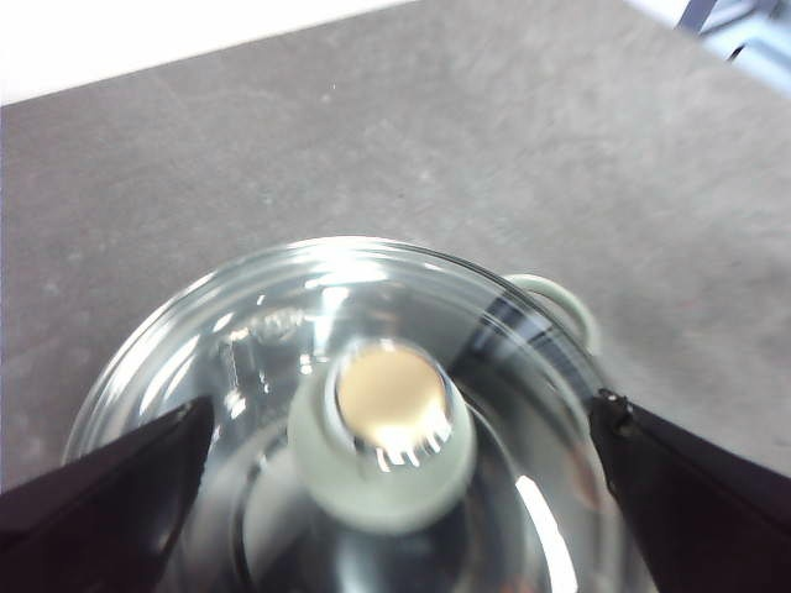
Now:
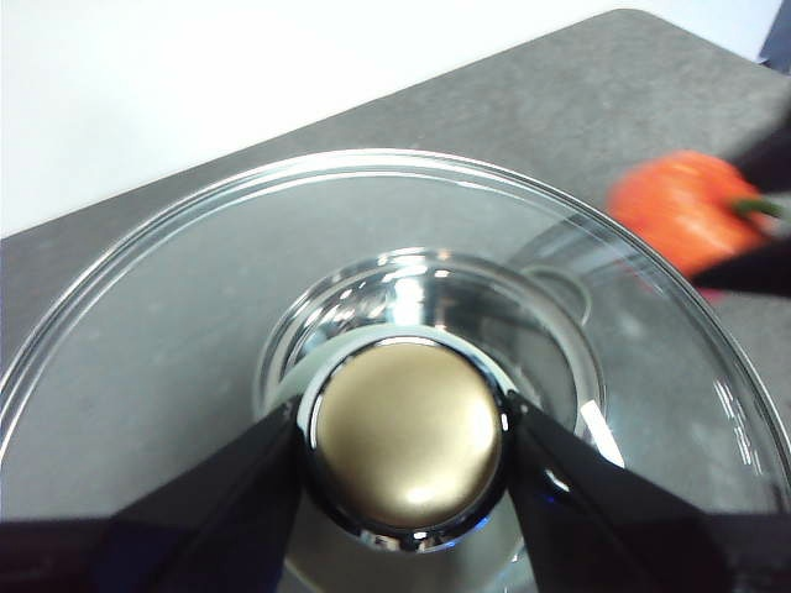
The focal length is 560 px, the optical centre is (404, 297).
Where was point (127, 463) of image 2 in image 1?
out of view
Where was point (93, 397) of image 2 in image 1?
out of view
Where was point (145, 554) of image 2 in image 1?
on the gripper
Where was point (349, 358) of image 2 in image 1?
moved
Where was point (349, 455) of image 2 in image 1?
moved
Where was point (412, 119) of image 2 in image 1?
[321, 64]
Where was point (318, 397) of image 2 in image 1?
moved
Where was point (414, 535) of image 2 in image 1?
moved
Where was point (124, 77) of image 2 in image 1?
out of view
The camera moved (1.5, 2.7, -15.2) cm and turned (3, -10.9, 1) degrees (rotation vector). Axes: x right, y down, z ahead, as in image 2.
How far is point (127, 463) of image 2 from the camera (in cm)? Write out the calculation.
Same point in image 1: out of view, so can't triangulate
Depth by eye: about 18.7 cm
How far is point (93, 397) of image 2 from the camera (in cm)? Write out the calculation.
Same point in image 1: out of view, so can't triangulate
Depth by eye: about 18.0 cm
